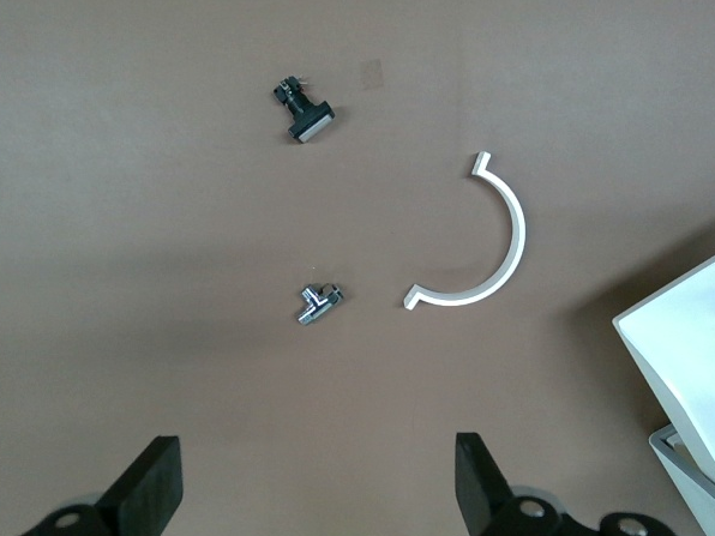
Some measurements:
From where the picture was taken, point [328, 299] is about 540 mm away.
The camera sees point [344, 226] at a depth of 538 mm.
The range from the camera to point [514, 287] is 555 mm.
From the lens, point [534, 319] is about 563 mm away.
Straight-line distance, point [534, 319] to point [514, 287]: 49 mm.
